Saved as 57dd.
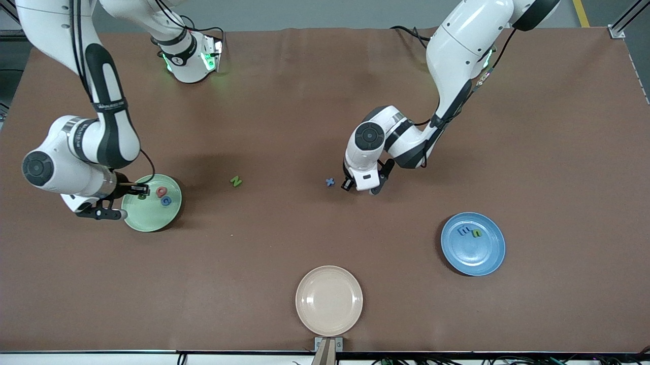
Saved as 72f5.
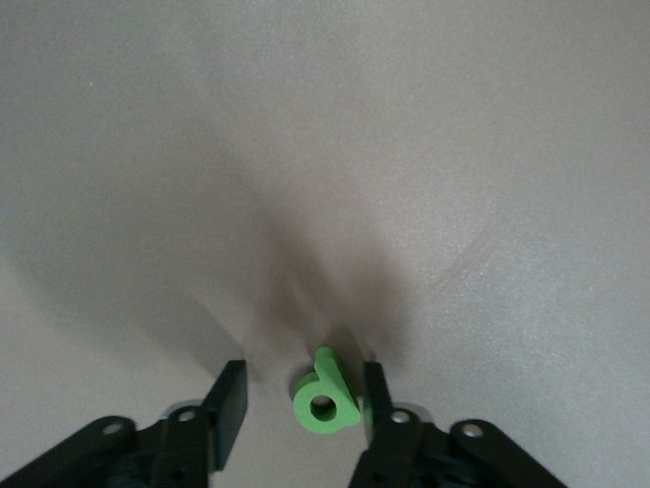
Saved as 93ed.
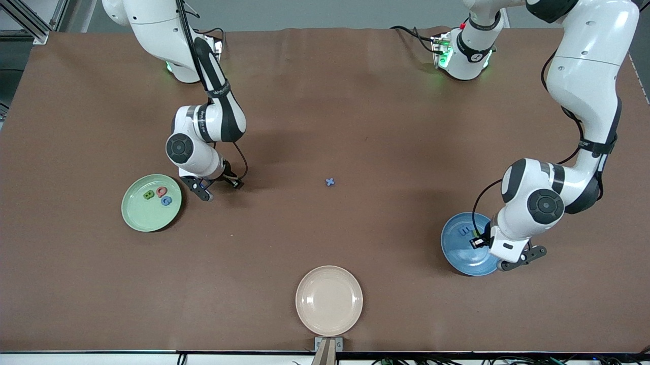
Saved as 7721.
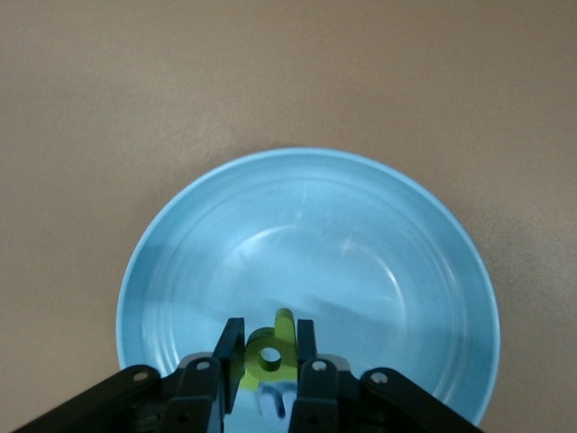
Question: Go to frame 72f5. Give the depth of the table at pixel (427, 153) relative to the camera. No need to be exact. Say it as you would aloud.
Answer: Fourteen centimetres.

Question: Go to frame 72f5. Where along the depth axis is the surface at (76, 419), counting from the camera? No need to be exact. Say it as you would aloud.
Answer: Seventeen centimetres.

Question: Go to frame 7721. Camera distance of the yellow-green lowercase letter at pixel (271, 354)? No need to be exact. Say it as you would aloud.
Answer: Fifteen centimetres.

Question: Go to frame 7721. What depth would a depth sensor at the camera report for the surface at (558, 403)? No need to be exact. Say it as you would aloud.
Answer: Twenty centimetres.

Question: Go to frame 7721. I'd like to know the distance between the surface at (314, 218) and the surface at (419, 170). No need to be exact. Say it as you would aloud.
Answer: Seven centimetres.

